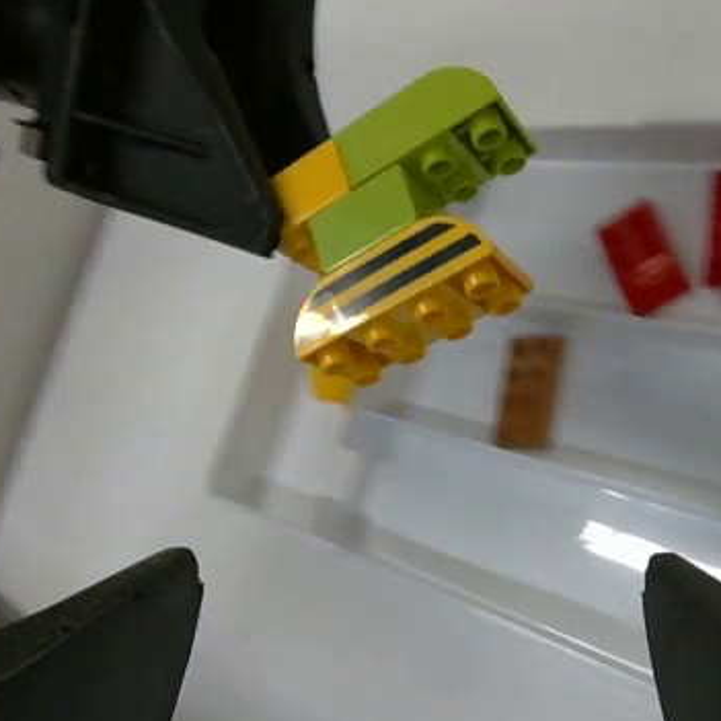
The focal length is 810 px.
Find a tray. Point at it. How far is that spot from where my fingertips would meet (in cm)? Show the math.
Where the fingertips would meet: at (417, 568), depth ≈ 14.9 cm
Tray: at (715, 420), depth ≈ 38.5 cm
Forward = object depth − fingertip depth = 38.5 − 14.9 = 23.6 cm
Right of the fingertips ≈ 13.3 cm
Down from the fingertips ≈ -4.0 cm
Total distance = √(forward² + right² + down²) = √(23.6² + 13.3² + (-4.0)²) = 27.4 cm
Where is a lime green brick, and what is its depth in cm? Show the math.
Location: (387, 202)
Edges: (314, 244), (418, 185)
Size in the image = √((418 − 314)² + (244 − 185)²) = 120 px
Real size ≈ 3.3 cm
Distance from the camera = focal length × real size ÷ size in the image = 810 × 3.3 ÷ 120 = 22.3 cm
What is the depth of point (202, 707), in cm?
54.7
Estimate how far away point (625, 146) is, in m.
0.44
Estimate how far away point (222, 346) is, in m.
0.64
